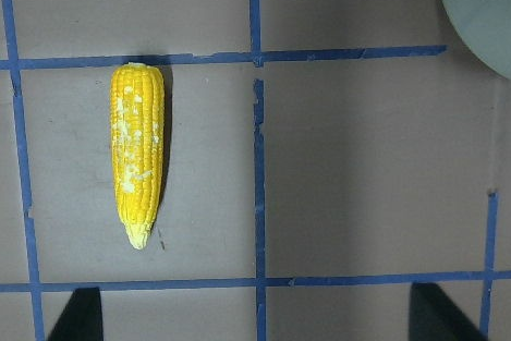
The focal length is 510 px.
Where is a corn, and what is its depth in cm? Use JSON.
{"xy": [138, 153], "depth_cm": 46.1}
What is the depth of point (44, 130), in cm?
50.7
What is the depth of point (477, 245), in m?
0.53
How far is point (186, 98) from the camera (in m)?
0.50
